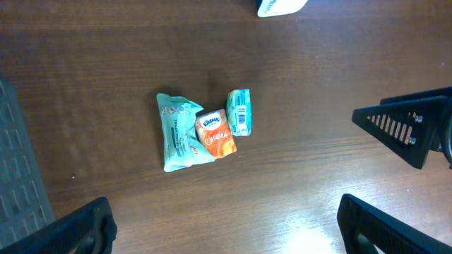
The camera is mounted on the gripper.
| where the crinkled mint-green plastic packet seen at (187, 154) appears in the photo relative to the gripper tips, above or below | above |
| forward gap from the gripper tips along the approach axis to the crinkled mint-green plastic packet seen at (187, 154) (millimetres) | 231 |
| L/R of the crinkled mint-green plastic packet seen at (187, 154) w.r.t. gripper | left |
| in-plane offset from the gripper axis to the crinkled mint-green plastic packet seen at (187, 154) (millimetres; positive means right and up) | -61, -122 |
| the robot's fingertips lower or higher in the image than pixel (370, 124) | lower |
